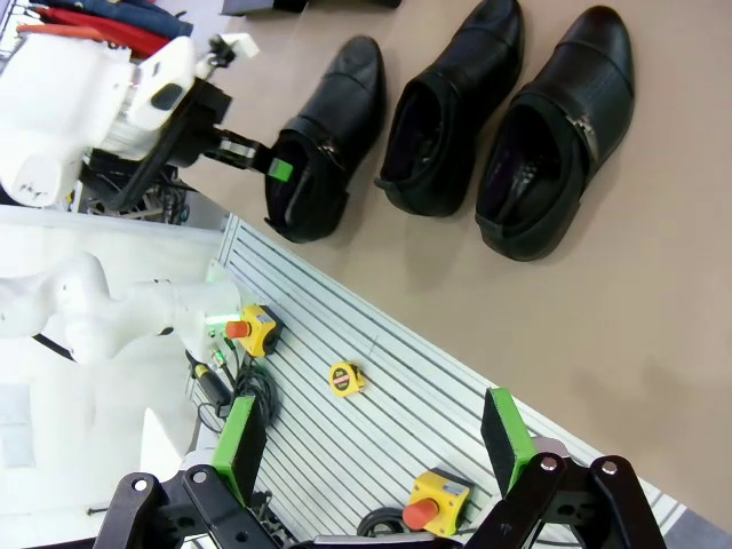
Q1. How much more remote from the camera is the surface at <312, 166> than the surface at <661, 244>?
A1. 6.0 inches

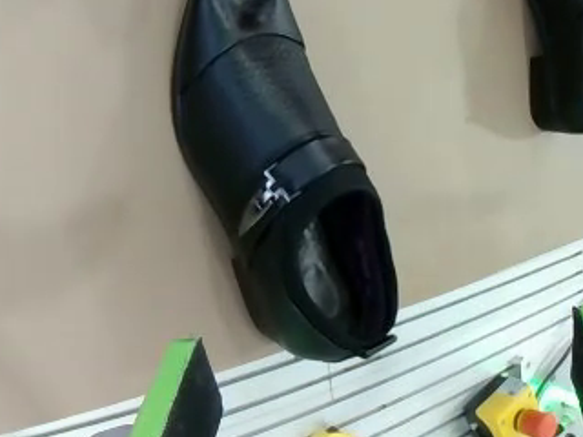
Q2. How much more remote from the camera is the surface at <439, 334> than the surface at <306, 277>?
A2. 14.5 inches

